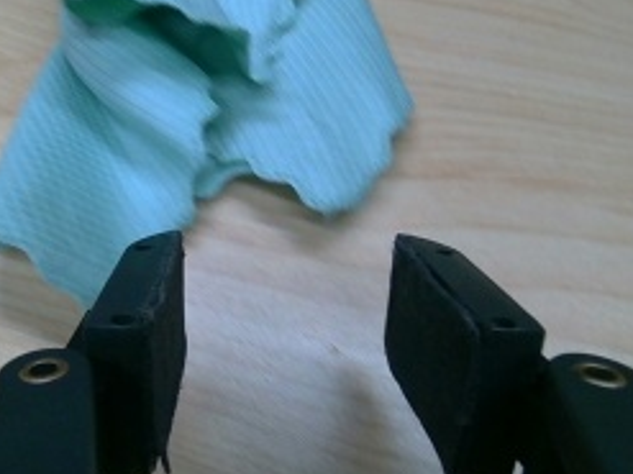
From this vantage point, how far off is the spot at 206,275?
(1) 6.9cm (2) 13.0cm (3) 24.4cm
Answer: 2
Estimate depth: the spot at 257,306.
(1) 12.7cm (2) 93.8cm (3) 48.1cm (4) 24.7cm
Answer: 1
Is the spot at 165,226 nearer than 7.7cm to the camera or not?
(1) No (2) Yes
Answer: 1
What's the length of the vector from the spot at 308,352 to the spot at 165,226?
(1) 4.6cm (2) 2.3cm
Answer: 1
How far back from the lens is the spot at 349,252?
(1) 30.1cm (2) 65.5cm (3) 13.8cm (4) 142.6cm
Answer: 3
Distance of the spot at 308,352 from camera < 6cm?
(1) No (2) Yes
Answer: 1
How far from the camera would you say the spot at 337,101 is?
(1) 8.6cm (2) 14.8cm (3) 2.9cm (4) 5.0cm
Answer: 2
